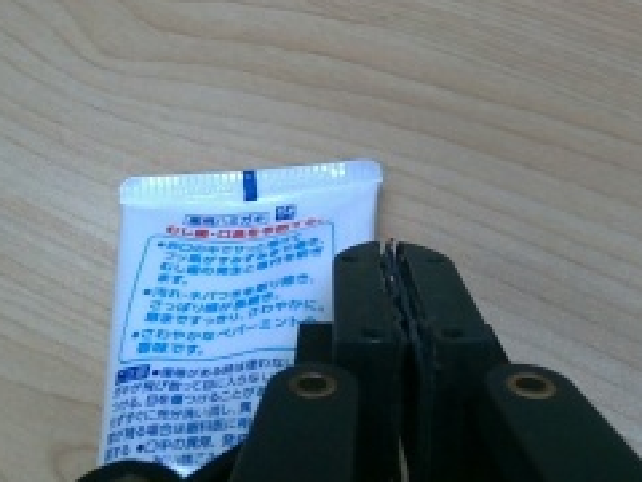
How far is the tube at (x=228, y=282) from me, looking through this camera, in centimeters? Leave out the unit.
12.1
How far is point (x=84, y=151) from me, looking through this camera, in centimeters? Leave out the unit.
15.3
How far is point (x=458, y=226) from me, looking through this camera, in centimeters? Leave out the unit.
13.4
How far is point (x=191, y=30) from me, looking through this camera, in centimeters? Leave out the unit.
16.6
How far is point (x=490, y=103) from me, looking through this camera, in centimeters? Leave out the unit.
14.7
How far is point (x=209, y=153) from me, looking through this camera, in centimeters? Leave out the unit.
14.9
